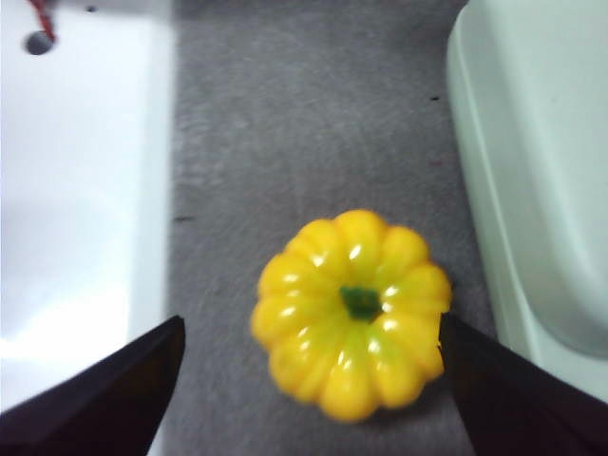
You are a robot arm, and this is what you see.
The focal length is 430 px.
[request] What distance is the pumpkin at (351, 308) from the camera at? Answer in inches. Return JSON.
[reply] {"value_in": 6.1}
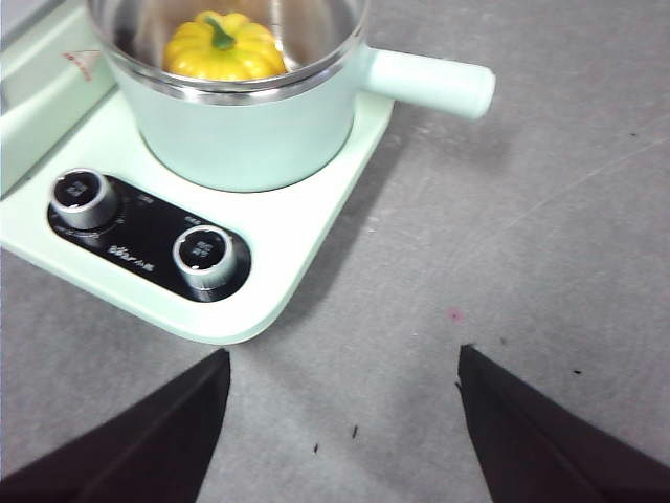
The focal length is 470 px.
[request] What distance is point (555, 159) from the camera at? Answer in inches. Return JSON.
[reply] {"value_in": 16.5}
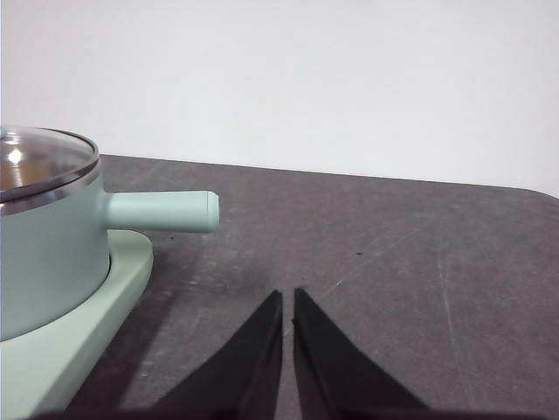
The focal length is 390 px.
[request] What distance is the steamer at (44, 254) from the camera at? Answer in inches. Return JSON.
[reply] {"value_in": 9.3}
